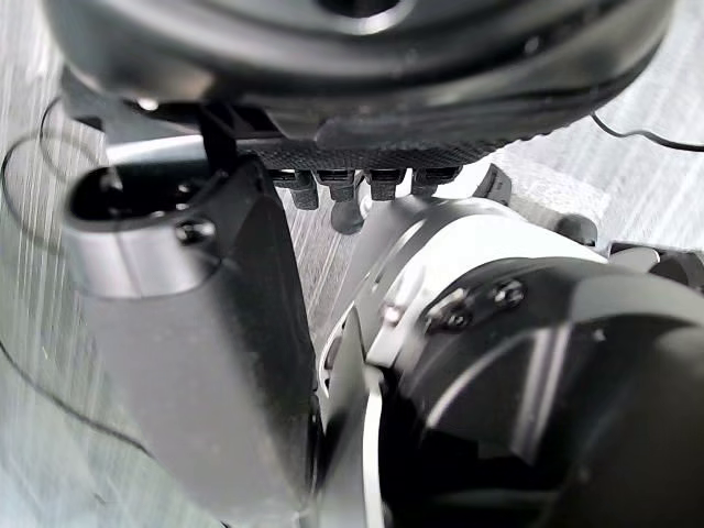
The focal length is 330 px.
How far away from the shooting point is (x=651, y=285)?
4.96 inches

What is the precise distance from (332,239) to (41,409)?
85.4 centimetres

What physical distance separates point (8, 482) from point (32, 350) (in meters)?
0.495

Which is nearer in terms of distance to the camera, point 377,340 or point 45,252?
point 377,340

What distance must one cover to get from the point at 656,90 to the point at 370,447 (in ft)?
2.397

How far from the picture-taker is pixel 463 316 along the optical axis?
0.266 ft

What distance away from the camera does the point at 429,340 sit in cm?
13.5

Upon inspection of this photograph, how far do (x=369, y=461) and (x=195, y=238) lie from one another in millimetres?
57

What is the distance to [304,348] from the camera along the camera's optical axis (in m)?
0.072

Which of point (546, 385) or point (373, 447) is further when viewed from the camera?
point (546, 385)

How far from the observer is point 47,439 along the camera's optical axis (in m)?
0.838

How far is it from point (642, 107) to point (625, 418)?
0.697 metres

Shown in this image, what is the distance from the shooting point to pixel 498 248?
3.85 inches

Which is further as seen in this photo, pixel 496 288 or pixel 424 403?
pixel 424 403

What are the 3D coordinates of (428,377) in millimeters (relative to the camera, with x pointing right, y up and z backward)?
(25, -38, -118)

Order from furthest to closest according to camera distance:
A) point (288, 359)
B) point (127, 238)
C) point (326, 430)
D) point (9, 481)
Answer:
point (9, 481) > point (326, 430) > point (288, 359) > point (127, 238)

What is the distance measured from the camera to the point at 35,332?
0.748m

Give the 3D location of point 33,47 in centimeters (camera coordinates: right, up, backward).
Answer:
(-58.5, 40.0, -58.1)

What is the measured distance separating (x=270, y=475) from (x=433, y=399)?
0.072 m

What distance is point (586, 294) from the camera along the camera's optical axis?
12.1 cm

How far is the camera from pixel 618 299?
0.117 metres

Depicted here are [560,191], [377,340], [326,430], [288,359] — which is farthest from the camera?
[560,191]

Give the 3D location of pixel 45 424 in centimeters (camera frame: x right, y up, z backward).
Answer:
(-78.2, -38.7, -82.4)
